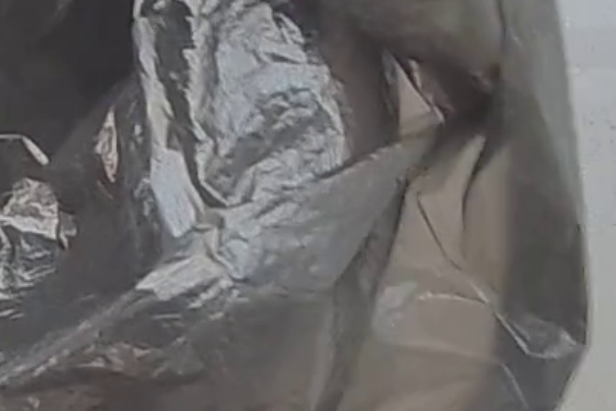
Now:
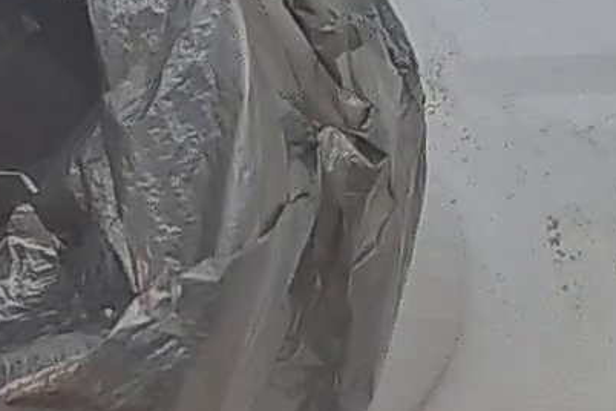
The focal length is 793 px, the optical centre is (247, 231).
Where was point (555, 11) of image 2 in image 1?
out of view
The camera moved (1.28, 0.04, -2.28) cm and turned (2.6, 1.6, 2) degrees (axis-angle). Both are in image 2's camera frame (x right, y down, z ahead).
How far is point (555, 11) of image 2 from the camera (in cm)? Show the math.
Same point in image 1: out of view, so can't triangulate
Depth by eye ≈ 36.5 cm
